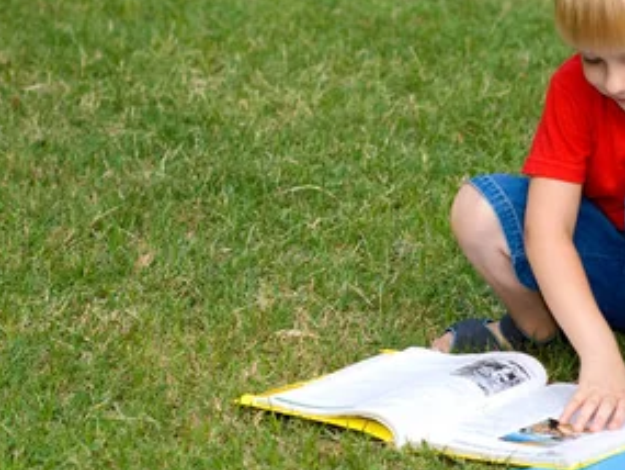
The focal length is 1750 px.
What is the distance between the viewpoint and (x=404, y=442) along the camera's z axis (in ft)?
9.51

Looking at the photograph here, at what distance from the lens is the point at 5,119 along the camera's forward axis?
4.80 metres

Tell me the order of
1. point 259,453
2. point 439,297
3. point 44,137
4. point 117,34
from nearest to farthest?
point 259,453 < point 439,297 < point 44,137 < point 117,34

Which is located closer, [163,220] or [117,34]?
[163,220]

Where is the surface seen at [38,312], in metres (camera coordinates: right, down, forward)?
(-0.55, 0.16, 3.55)

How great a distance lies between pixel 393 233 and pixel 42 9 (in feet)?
7.31

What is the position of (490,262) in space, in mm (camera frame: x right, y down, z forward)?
(341, 53, 3352)

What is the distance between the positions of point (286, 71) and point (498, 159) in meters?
0.89

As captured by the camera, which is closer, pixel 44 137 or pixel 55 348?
pixel 55 348

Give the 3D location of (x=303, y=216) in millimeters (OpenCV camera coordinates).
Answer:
(-20, -44, 4130)

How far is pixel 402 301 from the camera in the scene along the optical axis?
3.71 meters

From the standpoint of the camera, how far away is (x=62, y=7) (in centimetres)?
586

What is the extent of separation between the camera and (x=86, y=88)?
16.6ft

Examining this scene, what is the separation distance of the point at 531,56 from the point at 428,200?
136cm

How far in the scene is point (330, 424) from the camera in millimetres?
3031

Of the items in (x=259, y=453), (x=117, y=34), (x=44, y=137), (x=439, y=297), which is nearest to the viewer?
(x=259, y=453)

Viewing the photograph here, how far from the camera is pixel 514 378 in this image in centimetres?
311

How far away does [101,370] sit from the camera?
329 centimetres

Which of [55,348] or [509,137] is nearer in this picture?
[55,348]

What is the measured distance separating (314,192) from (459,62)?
1.23 m

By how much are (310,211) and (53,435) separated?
4.29 feet

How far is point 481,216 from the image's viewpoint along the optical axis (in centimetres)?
332

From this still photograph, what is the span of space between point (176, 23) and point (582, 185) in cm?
264
